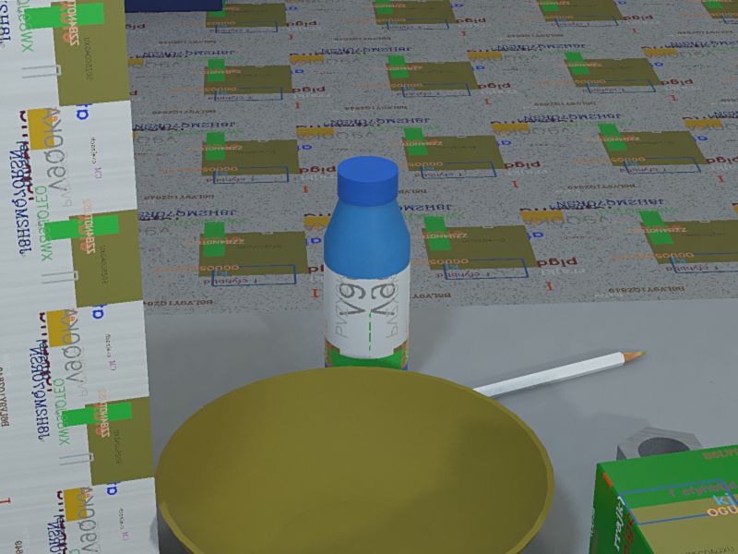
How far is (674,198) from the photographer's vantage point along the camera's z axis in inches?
110.64

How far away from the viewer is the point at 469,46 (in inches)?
133.96

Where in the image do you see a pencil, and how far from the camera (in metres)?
(557, 374), 0.887 metres

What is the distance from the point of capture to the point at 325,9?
3581 mm

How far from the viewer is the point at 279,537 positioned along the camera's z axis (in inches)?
30.20

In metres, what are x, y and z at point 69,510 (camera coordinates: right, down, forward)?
(-0.123, 0.096, 0.703)

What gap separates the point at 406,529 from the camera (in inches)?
30.44

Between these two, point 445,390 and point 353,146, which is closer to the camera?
point 445,390

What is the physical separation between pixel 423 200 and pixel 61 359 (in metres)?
2.143

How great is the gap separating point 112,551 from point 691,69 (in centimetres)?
273.7

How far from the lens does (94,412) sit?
0.684 m

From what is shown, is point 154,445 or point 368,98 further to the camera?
point 368,98

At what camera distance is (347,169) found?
830 mm

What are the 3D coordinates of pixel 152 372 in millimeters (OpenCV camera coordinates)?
(-113, 50, 896)

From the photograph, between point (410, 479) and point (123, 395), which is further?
point (410, 479)

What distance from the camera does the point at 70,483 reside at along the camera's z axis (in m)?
0.697

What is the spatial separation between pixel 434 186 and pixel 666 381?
1961 millimetres

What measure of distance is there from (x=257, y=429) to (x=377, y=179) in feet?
0.434
